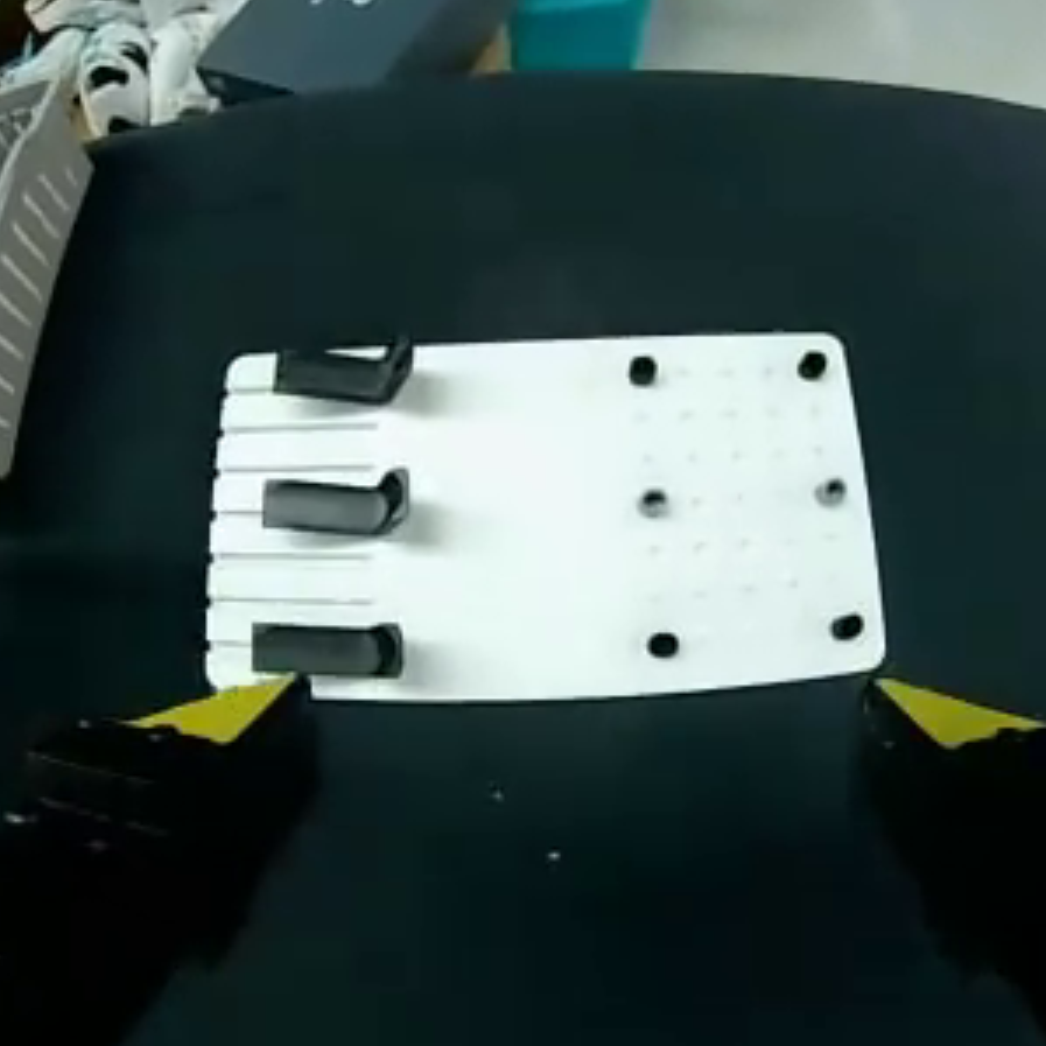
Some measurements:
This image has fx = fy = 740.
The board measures 6.3 inches across.
